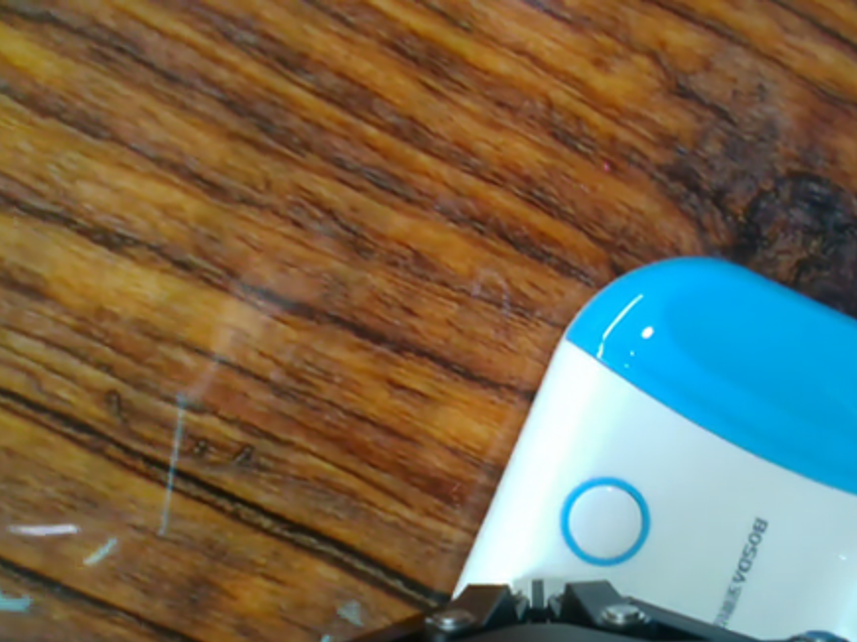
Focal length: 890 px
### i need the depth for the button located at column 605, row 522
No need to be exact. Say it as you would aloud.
twenty-six centimetres

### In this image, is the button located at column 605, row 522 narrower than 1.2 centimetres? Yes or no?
no

